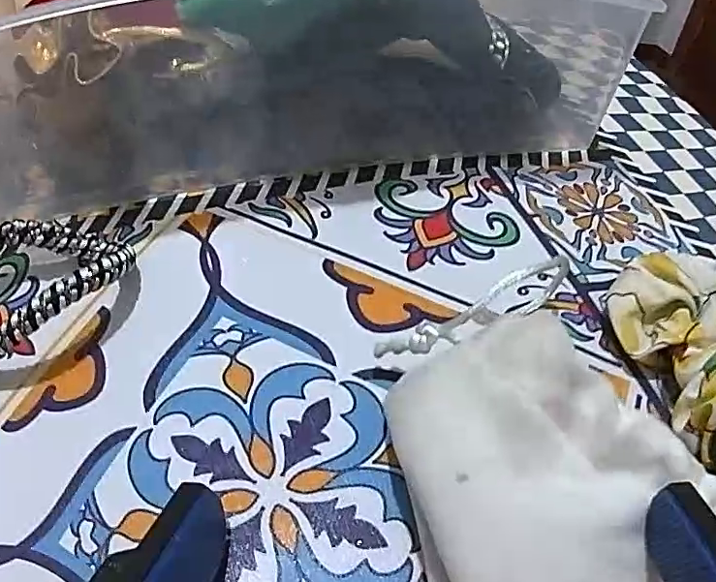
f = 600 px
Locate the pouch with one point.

x=533, y=480

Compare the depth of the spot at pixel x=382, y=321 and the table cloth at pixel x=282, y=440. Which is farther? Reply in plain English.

The spot at pixel x=382, y=321 sits farther back.

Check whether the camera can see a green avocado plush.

no

